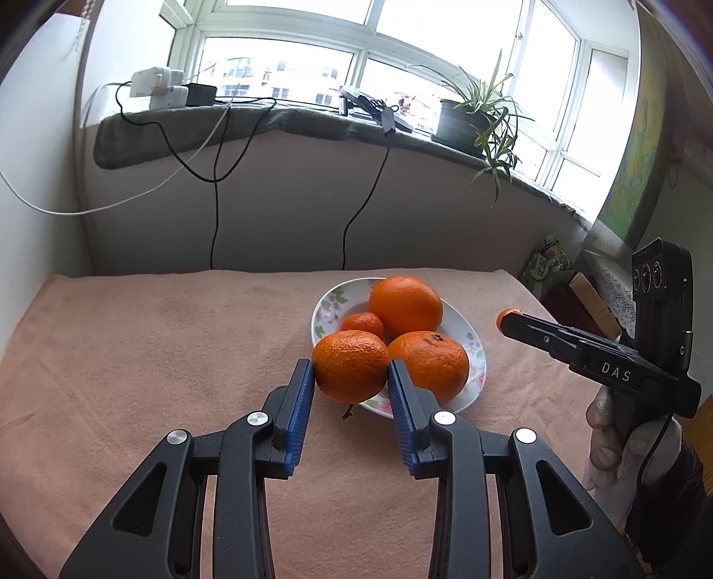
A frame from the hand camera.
Query: So is the mandarin at (351, 366) further from the camera than 0.05 metres, would you say? True or false?
Result: true
Query: Work out how much farther the spot at pixel (543, 207) lies from the camera than the plate at (477, 352) does. Reply in plain English.
Result: Looks like 0.392 metres.
Query: Does the spot at pixel (256, 135) or the spot at pixel (560, 291) sit farther from the camera? Reply in plain English.
Result: The spot at pixel (560, 291), by depth.
Query: Please tell me the depth of the spot at pixel (518, 186) as seen from the camera. Reply in plain English.
Result: Approximately 0.574 metres.
Query: Of the two, the spot at pixel (153, 201) and the spot at pixel (254, 310), which one is farther back? Reply in plain English.
Result: The spot at pixel (153, 201) is more distant.
Query: Give the 3D distance separating the mandarin at (351, 366) and the spot at pixel (288, 77). Reply in plain English.
Result: My estimate is 1.254 metres.
